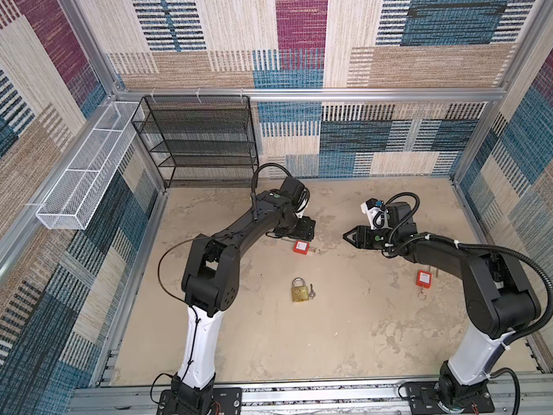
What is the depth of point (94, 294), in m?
0.846
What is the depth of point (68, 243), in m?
0.763
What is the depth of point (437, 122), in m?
1.100
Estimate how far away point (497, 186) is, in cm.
104.4
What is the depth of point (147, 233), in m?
1.135
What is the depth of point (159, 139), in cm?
109.6
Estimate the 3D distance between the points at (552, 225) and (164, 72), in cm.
116.9
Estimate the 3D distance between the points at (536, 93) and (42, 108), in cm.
126.0
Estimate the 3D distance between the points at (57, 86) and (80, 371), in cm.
70.9
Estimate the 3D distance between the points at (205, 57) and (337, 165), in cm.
61.1
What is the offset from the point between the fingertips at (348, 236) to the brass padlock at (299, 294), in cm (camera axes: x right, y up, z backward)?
-15.1, -16.7, 4.9
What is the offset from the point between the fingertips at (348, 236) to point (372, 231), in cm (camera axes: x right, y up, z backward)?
5.5, 2.2, 8.9
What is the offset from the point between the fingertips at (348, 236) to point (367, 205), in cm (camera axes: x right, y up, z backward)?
4.8, 9.6, 5.3
